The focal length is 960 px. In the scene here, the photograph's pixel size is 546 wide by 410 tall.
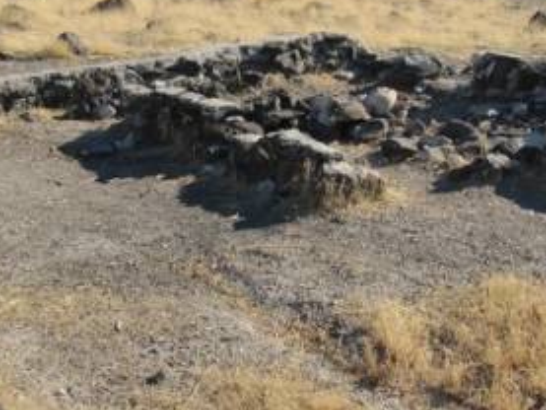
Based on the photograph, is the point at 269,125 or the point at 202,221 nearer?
the point at 202,221

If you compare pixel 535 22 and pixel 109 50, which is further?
pixel 535 22

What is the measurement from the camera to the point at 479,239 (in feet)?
26.9

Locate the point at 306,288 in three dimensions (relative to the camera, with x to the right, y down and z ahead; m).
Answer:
(0.26, 0.64, 7.37)

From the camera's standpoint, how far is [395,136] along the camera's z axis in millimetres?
11134

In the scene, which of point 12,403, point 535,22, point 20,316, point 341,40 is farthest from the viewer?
point 535,22

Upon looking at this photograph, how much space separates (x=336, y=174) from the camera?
9.04 metres

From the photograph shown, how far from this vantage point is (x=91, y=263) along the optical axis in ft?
26.4

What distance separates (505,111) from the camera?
12901 mm

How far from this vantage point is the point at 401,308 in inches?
268

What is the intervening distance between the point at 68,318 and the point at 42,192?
3252 mm

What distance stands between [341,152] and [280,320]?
11.9ft

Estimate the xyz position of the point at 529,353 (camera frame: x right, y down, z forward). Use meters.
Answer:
(1.64, 0.95, 6.14)

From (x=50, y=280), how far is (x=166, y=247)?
1.11 meters

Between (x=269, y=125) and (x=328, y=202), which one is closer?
(x=328, y=202)

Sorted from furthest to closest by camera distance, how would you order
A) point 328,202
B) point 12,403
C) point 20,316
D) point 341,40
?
point 341,40 > point 328,202 > point 20,316 > point 12,403

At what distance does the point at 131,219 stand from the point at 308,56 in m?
7.04

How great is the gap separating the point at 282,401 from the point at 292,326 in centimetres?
118

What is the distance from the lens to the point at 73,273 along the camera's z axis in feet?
25.7

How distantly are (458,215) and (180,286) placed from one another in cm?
278

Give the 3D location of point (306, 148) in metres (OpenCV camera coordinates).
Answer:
(0.33, -0.55, 9.42)

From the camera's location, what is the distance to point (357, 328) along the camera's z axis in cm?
663

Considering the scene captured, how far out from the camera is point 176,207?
947 cm
